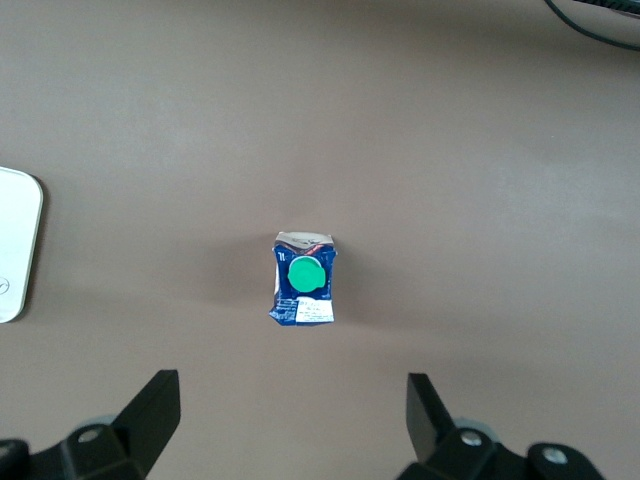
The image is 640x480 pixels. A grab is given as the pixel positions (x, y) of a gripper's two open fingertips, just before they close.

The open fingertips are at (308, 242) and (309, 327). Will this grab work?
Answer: Yes

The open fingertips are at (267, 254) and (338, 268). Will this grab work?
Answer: Yes

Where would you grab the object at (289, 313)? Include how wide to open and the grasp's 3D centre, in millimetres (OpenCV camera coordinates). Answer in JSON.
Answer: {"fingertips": [[268, 281], [341, 286]], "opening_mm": 75, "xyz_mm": [-18, 43, 396]}

